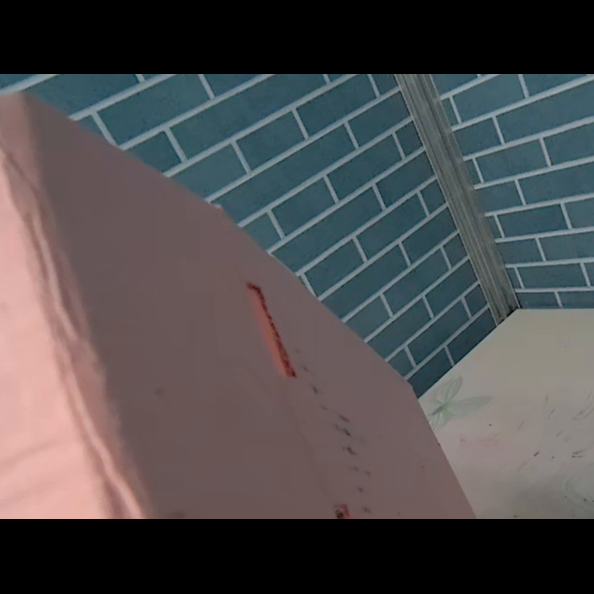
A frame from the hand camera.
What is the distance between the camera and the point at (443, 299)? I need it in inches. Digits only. 35.8
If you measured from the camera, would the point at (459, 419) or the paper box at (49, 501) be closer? paper box at (49, 501)
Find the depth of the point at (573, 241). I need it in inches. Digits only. 31.0
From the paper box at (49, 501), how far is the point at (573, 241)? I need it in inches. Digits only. 32.7
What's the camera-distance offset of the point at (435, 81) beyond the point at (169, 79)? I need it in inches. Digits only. 4.7
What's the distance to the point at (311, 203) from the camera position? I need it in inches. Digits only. 32.2
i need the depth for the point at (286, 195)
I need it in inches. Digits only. 31.6
